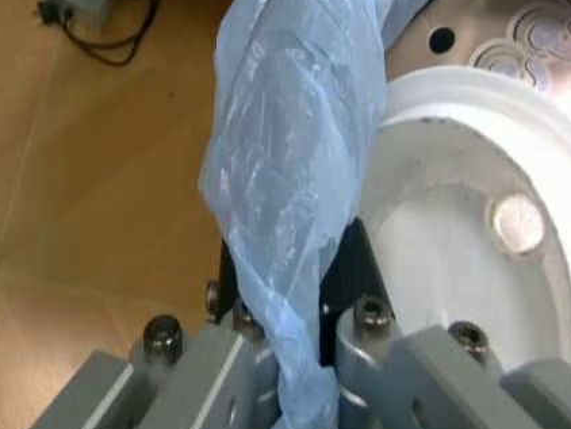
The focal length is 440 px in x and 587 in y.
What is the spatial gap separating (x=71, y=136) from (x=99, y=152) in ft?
0.209

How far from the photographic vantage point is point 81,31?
93.0 cm

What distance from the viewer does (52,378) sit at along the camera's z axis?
72.9cm

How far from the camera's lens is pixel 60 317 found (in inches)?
29.93

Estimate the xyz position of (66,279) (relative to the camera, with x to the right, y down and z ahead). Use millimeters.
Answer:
(-401, 90, 781)

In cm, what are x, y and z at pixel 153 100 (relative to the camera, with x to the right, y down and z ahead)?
(-28.3, -18.3, 92.4)

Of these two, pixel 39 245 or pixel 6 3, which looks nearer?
pixel 39 245

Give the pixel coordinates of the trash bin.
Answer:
(448, 230)

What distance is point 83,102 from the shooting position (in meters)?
0.888

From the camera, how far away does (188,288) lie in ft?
2.711

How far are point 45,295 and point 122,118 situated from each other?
307mm

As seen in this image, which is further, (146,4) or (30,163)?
(146,4)

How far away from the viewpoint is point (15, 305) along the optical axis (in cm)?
74.9

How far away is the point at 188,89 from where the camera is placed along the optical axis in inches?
37.38

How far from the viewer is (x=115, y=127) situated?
0.888 m

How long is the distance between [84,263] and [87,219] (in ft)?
0.213

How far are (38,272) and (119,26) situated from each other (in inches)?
17.52

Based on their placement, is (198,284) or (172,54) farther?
(172,54)
